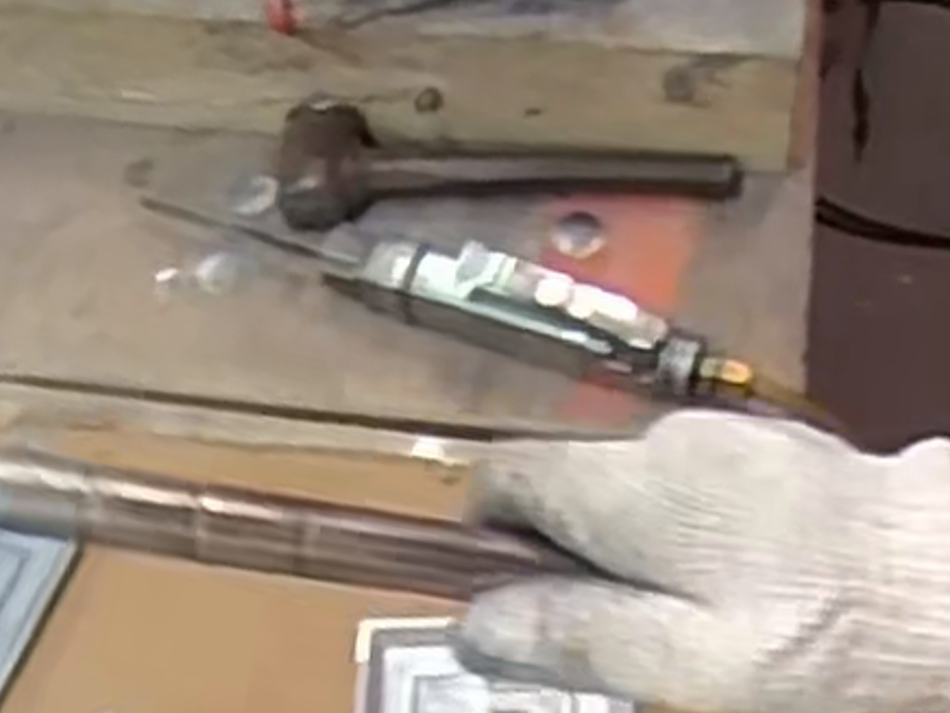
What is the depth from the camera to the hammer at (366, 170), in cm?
65.9
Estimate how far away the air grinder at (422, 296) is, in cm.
61.6
